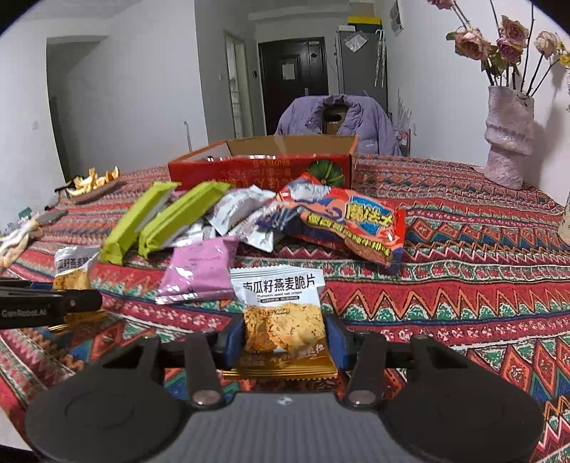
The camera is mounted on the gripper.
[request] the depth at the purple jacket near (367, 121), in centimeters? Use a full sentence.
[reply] The estimated depth of the purple jacket near (367, 121) from the camera is 108.2 centimeters.
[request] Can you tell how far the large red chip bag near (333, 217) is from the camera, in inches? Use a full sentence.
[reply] The large red chip bag near (333, 217) has a depth from the camera of 10.4 inches.
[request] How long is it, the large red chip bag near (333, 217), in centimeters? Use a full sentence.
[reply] Tip to tip, the large red chip bag near (333, 217) measures about 14.2 centimeters.
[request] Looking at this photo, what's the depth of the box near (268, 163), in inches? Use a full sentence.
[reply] The box near (268, 163) is at a depth of 15.0 inches.
